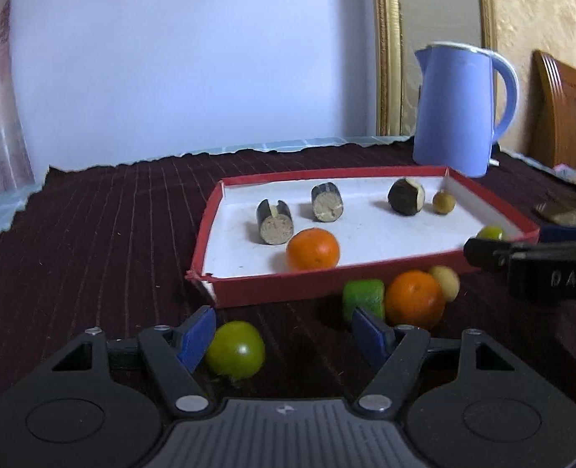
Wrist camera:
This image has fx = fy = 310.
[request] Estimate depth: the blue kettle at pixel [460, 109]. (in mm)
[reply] 433
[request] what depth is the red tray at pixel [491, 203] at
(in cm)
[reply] 31.2
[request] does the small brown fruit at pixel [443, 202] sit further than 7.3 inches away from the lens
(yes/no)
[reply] Yes
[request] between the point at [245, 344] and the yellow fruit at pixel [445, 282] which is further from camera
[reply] yellow fruit at pixel [445, 282]
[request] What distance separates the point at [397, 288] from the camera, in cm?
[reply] 19.5
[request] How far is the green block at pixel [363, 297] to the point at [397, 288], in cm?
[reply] 2.6
